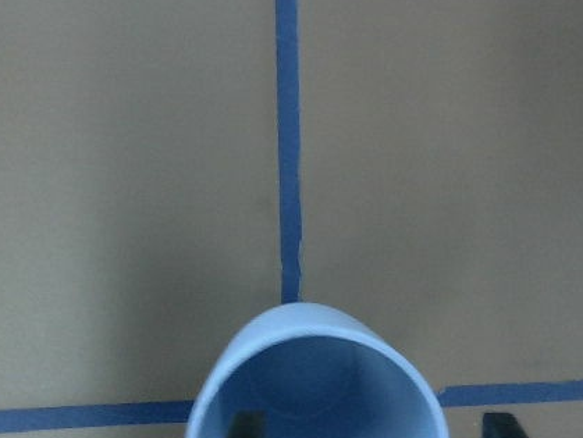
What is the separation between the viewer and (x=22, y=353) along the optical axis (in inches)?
11.20

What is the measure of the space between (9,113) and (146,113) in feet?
0.188

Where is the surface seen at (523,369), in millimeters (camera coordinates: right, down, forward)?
(108, 70, 295)

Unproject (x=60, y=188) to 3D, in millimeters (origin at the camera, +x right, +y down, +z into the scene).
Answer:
(-99, -13, 282)

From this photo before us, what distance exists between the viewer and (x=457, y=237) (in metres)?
0.290

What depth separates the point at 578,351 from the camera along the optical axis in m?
0.296

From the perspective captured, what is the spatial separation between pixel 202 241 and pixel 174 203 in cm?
2.0

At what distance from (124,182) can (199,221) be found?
0.119 ft

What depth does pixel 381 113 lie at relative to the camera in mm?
286

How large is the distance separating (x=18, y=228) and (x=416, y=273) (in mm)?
175

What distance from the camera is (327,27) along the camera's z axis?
283 mm

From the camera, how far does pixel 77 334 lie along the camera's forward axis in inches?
11.23

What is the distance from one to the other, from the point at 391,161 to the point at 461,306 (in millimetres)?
74

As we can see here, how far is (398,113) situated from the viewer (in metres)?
0.286

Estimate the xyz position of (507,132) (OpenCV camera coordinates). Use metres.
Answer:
(0.098, -0.039, 0.289)

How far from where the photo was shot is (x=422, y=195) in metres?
0.289

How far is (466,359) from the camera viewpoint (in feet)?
0.963

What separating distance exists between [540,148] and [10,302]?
0.244m
